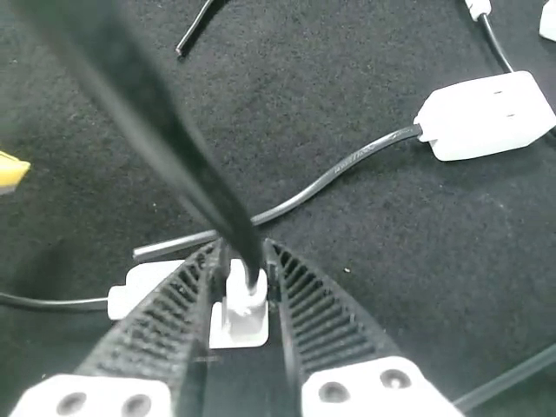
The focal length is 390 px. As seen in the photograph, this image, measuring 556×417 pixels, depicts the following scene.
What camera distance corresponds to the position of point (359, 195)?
0.171 metres

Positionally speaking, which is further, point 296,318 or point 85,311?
point 85,311

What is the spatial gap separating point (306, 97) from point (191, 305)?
121mm

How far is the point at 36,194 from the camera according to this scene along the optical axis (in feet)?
0.550

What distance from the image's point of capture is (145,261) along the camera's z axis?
0.159 meters

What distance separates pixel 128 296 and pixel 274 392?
6.4 cm

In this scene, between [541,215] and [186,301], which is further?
[541,215]

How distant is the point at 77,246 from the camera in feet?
0.528

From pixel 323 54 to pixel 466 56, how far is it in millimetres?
71

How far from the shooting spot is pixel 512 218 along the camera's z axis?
0.555 ft

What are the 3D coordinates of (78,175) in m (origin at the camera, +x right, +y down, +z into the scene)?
(-0.084, -0.012, 0.171)

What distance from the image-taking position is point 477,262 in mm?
163

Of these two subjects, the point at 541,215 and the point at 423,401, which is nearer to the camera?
the point at 423,401

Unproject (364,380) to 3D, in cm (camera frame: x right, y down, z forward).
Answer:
(1.8, 3.5, 7.8)

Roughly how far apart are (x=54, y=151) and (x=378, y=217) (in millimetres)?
144

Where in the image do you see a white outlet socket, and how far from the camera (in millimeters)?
(486, 115), 164 millimeters

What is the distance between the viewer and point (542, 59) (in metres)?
0.198

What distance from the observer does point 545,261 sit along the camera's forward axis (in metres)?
0.163
